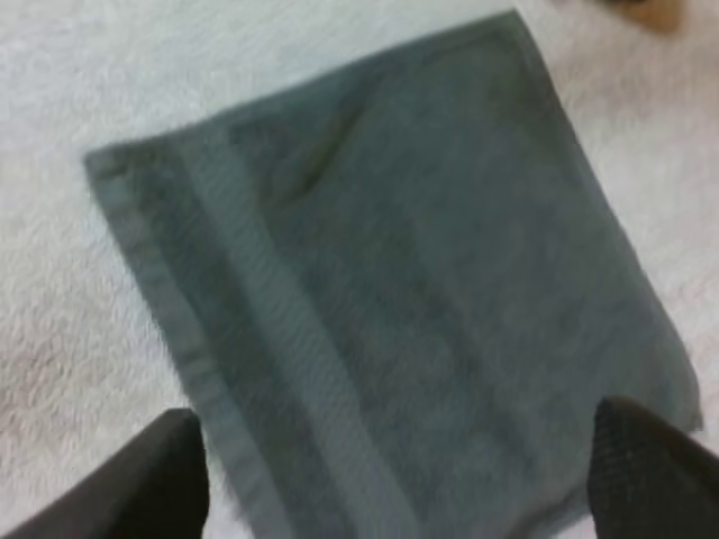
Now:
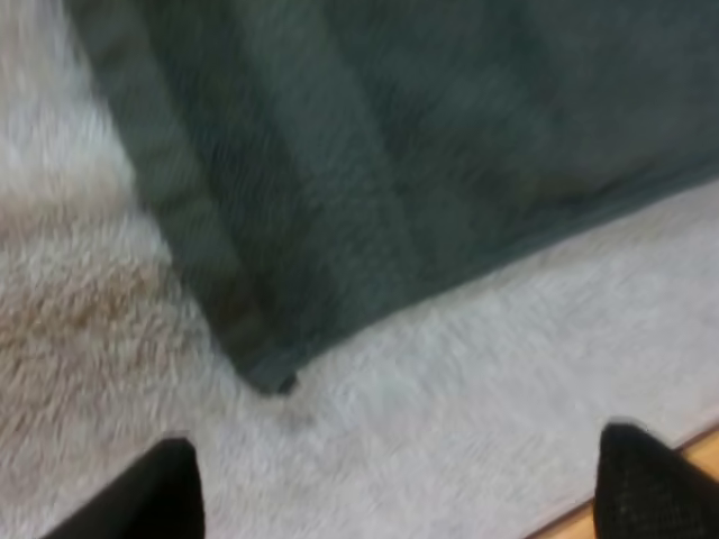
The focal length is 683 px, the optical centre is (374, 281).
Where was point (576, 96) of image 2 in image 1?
[537, 436]
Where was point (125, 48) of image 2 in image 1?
[256, 489]
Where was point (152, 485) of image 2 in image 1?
on the gripper
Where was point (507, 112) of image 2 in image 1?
[492, 461]
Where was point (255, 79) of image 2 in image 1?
[331, 485]
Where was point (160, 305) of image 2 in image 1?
out of view
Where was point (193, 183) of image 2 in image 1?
out of view
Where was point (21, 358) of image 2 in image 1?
out of view
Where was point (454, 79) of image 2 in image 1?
[453, 449]
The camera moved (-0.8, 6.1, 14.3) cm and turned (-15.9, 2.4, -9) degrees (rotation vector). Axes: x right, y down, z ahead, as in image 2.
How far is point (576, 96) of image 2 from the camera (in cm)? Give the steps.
Match in image 1: (537, 436)
Lens distortion: small
With the camera's turn undone = (537, 436) rotated by (15.9, -2.4, 9) degrees = (492, 265)
Parallax in y = 265 − 96 = 169 px
Pixels from centre = 265 − 281 = -16 px
Depth = (focal length × move down − pixels from centre × move ahead) / parallax = (683 × 6.1 − (-16) × 14.3) / 169 = (4166.3 − (-228.8)) / 169 = 4395.1 / 169 = 26.0 cm
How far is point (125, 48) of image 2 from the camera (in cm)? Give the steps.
Match in image 1: (256, 489)
Lens distortion: small
With the camera's turn undone = (256, 489) rotated by (15.9, -2.4, 9) degrees = (216, 273)
Parallax in y = 273 − 48 = 225 px
Pixels from centre = 273 − 281 = -8 px
Depth = (focal length × move down − pixels from centre × move ahead) / parallax = (683 × 6.1 − (-8) × 14.3) / 225 = (4166.3 − (-114.4)) / 225 = 4280.7 / 225 = 19.0 cm
